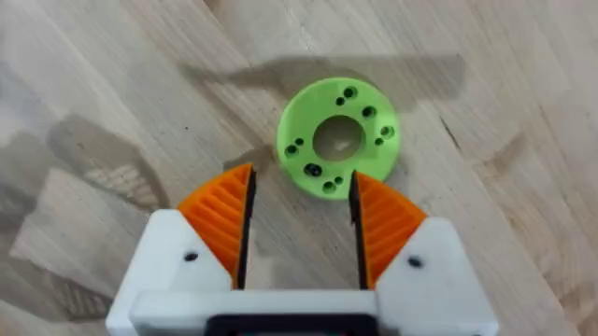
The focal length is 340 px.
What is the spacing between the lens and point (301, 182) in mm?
246

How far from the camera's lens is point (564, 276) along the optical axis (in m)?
0.29

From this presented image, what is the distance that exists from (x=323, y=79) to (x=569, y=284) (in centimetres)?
27.5

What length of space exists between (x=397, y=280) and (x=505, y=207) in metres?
0.20

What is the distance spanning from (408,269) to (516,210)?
0.656 feet

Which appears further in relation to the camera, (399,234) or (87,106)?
(87,106)

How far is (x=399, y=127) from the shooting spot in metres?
0.26

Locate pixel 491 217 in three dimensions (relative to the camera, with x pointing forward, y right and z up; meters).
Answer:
(0.279, 0.154, -0.045)

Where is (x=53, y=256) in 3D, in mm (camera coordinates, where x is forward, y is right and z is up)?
(270, -197, -74)

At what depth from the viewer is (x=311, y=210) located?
0.27m

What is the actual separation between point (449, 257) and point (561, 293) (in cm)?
23.8

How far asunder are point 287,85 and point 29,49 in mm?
181

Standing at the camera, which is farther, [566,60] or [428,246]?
[566,60]

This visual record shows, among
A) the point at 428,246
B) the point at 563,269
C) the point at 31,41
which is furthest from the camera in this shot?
the point at 563,269

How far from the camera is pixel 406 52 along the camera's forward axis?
251 millimetres

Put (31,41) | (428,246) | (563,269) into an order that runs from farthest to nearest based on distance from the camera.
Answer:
(563,269), (31,41), (428,246)

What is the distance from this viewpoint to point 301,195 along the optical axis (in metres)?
0.27

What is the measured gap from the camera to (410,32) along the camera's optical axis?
24.8 cm

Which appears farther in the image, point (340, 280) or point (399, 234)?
point (340, 280)

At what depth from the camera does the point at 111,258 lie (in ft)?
0.89

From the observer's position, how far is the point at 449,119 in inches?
10.30

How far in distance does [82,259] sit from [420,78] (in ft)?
0.98

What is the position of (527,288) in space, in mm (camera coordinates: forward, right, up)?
(293, 193, -108)
